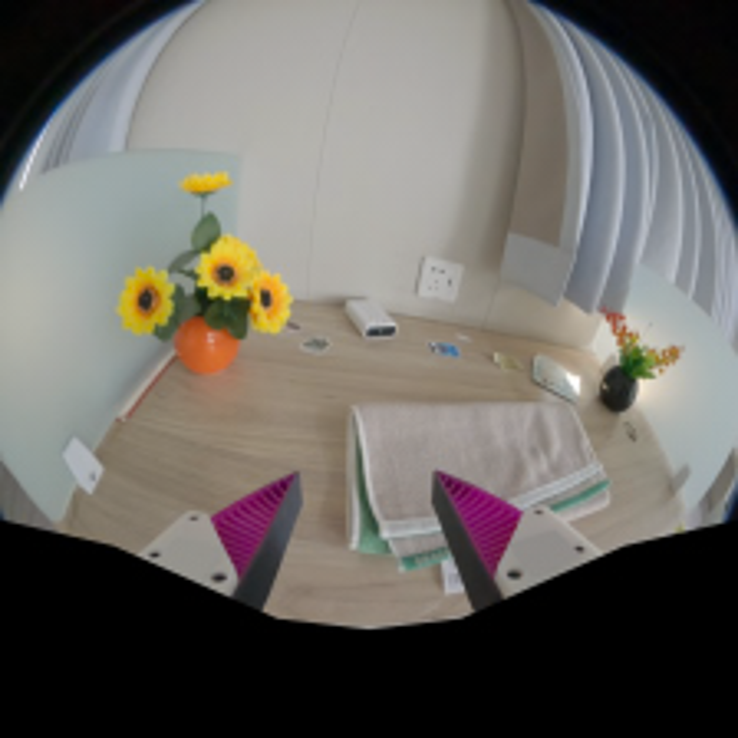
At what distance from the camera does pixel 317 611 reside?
162mm

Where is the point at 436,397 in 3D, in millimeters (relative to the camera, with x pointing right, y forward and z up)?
(98, 414, -42)

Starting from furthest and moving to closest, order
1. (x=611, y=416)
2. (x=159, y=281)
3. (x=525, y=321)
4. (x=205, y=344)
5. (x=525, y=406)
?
1. (x=525, y=321)
2. (x=611, y=416)
3. (x=525, y=406)
4. (x=205, y=344)
5. (x=159, y=281)

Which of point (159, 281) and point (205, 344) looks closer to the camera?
point (159, 281)

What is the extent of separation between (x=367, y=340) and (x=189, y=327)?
30.4 centimetres

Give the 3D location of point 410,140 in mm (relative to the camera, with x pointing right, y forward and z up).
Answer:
(77, 413, 432)

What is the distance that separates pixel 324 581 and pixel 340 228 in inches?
22.18

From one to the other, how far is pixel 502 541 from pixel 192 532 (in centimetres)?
11.5

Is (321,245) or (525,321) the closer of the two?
(321,245)

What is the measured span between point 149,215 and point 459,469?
0.484 metres

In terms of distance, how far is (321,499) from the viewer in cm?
25.6

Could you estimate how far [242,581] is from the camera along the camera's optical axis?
0.204 feet

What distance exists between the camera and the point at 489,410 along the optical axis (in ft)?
1.183

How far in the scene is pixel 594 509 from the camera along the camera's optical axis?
0.249 m

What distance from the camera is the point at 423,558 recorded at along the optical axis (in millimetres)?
198

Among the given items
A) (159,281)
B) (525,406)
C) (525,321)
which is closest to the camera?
(159,281)

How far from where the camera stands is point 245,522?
0.323 ft

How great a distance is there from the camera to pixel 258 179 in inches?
17.76

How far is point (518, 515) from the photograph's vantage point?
0.096 m

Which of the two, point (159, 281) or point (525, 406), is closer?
point (159, 281)

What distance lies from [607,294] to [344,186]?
2.005 ft

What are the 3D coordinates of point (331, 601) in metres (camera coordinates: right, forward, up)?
(-0.031, 0.172, -0.188)

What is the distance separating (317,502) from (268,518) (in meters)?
0.163
